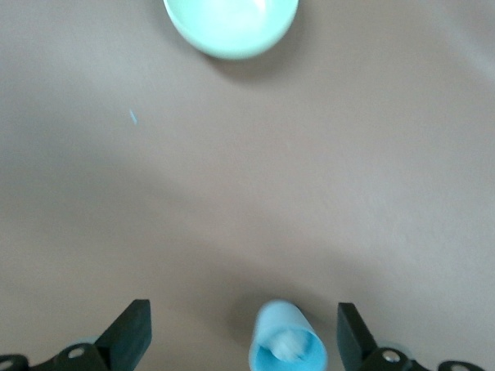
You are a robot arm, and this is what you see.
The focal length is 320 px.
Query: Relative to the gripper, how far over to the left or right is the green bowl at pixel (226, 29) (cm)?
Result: Left: 3.2 cm.
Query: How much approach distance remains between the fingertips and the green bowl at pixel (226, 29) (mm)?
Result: Roughly 203 mm.
